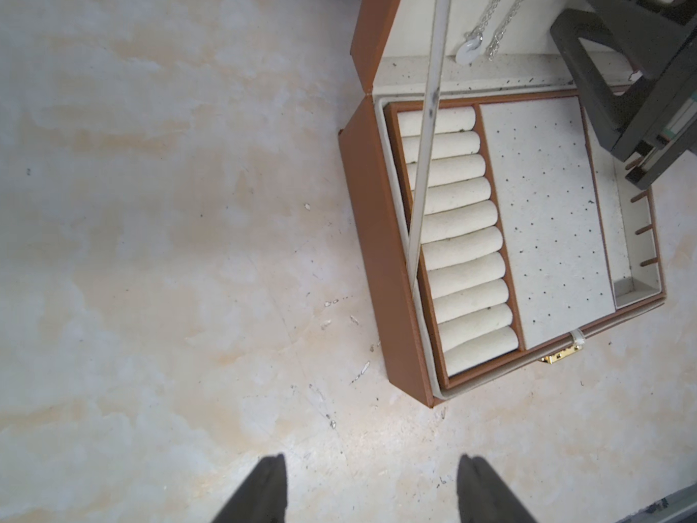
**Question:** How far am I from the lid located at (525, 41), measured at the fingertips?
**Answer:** 0.228 m from the fingertips.

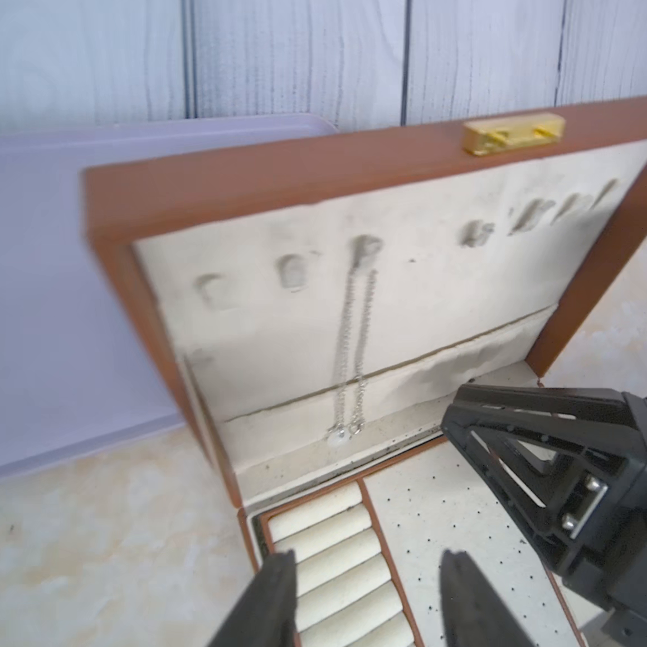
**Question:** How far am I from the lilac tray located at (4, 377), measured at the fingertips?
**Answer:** 0.281 m from the fingertips.

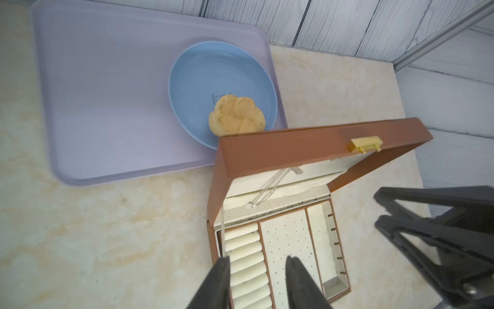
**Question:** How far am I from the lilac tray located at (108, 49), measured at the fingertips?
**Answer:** 0.362 m from the fingertips.

